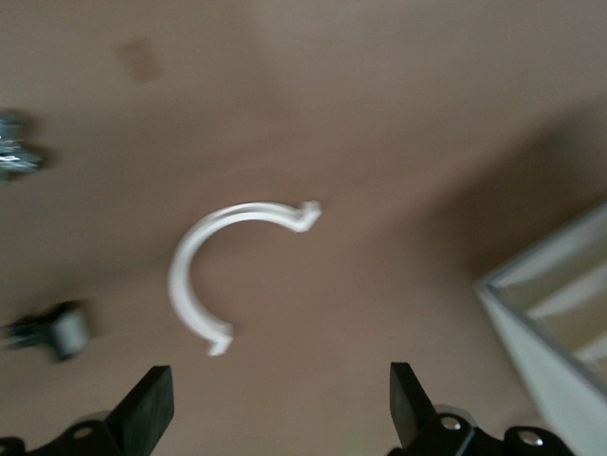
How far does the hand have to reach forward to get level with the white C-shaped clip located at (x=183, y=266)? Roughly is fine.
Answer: 20 centimetres
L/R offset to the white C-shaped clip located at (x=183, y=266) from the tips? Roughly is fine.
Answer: left: 11 centimetres
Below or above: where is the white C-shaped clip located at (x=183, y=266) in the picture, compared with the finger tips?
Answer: above
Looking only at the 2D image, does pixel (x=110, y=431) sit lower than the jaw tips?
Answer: yes
